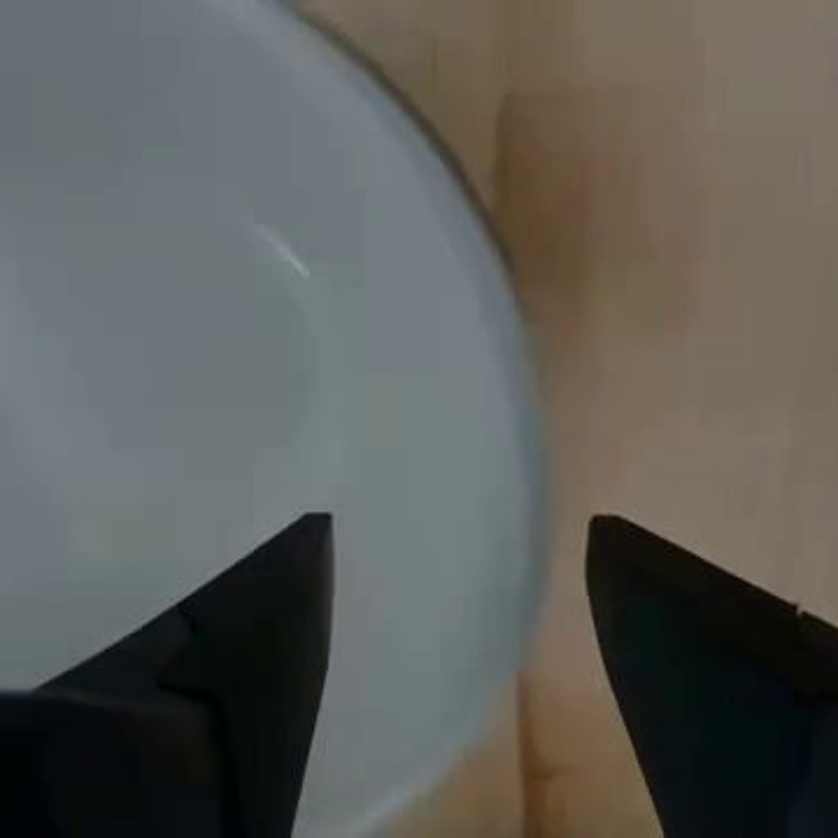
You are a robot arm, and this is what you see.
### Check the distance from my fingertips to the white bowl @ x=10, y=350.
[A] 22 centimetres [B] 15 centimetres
B

